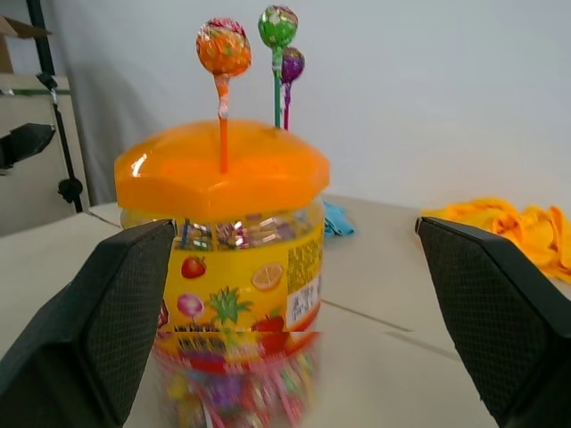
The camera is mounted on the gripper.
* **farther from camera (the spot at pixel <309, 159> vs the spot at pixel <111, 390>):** The spot at pixel <309, 159>.
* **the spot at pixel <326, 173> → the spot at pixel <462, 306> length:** 16.2 centimetres.
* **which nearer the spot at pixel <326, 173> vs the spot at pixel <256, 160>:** The spot at pixel <256, 160>.
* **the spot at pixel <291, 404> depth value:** 25.2 centimetres.
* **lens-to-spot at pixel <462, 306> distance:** 7.8 centimetres.
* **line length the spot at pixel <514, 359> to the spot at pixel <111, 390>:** 7.3 centimetres.
